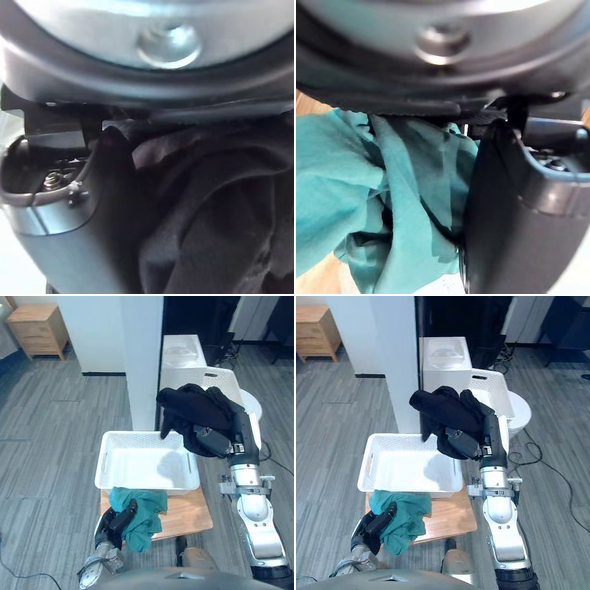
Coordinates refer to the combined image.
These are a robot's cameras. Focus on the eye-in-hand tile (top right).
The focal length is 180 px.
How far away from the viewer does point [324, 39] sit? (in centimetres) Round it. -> ~4 centimetres
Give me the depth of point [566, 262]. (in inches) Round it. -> ~2 inches
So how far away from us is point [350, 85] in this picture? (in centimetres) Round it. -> ~5 centimetres
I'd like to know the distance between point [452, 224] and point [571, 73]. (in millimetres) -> ~72 millimetres
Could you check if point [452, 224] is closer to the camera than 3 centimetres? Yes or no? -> no
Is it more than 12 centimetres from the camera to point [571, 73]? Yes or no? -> no
